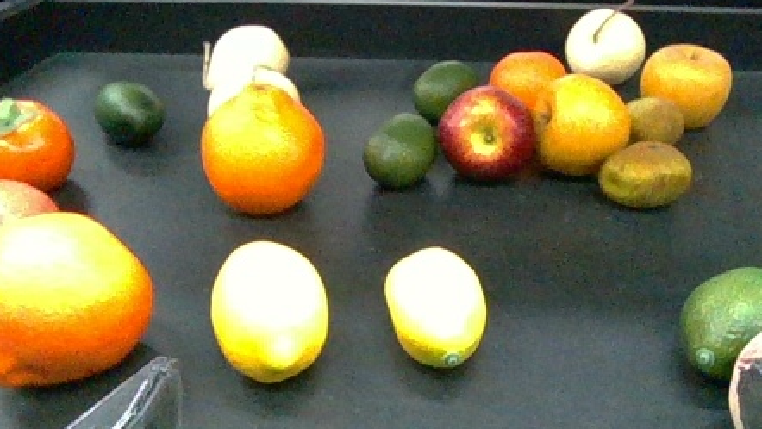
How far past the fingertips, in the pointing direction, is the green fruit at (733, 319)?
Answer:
Approximately 23.2 centimetres.
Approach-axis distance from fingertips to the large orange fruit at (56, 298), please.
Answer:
Approximately 21.7 centimetres.
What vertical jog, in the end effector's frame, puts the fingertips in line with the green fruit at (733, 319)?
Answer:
16.5 centimetres down.
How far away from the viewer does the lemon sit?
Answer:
Approximately 38.0 centimetres.
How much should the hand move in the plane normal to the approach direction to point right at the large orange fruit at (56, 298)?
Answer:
18.9 centimetres to the left / 14.1 centimetres down.
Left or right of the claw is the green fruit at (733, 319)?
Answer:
Right.
